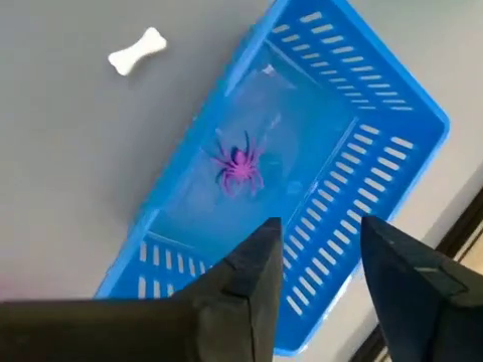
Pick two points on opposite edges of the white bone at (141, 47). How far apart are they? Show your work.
Actual size: about 2.4 cm
Edges: (114, 67), (160, 35)
Size in the image = sqrt((160 - 114)^2 + (67 - 35)^2) = 56 px
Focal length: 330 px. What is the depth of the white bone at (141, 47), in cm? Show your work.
Distance = focal length * actual size / size in the image = 330 * 2.4 / 56 = 14.1 cm
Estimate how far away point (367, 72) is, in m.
0.155
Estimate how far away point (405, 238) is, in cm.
8.5
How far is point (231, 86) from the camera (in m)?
0.114
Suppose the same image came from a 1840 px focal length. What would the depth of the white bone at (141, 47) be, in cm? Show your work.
Distance = focal length * actual size / size in the image = 1840 * 2.4 / 56 = 78.9 cm
